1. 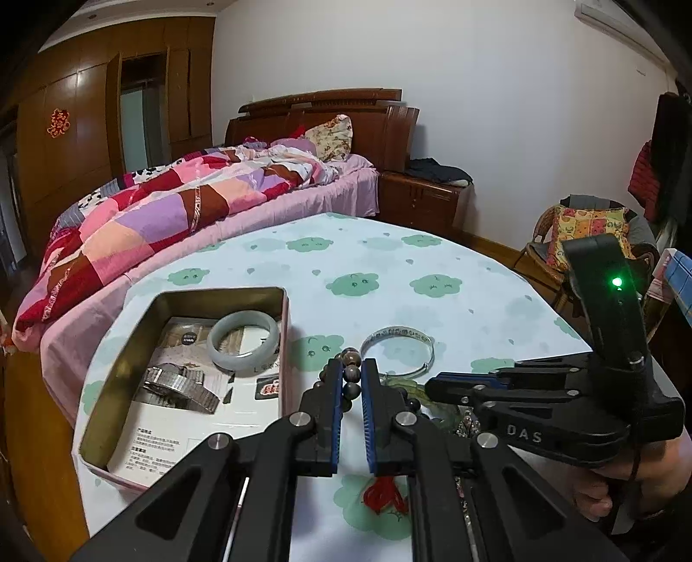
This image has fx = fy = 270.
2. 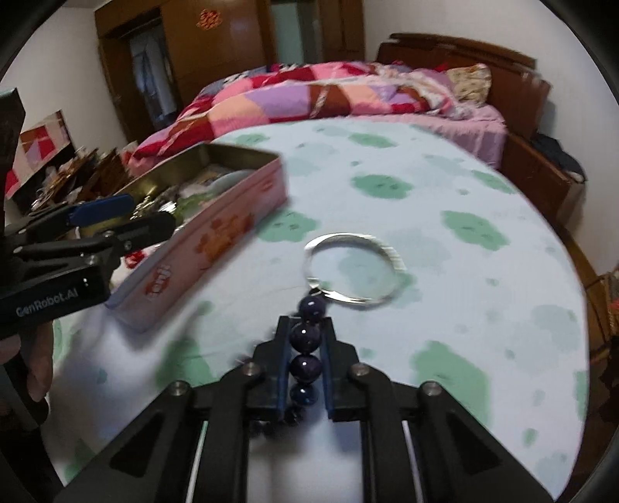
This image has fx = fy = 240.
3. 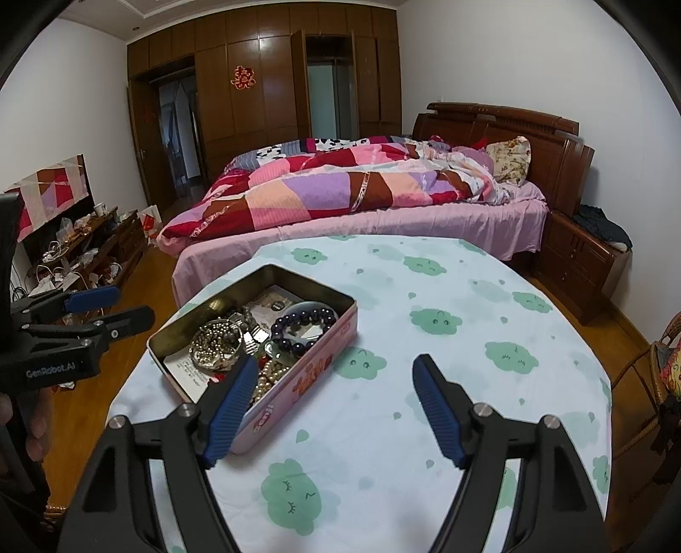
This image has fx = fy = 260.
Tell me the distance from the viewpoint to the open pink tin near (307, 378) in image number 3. Approximately 23.4 cm.
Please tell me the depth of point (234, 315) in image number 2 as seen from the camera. Approximately 15.5 cm.
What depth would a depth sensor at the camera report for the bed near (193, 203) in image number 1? Approximately 80.1 cm.
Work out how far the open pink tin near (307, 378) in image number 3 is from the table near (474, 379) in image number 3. Approximately 17.2 cm.
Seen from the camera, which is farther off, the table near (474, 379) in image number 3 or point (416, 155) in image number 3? Point (416, 155) in image number 3.
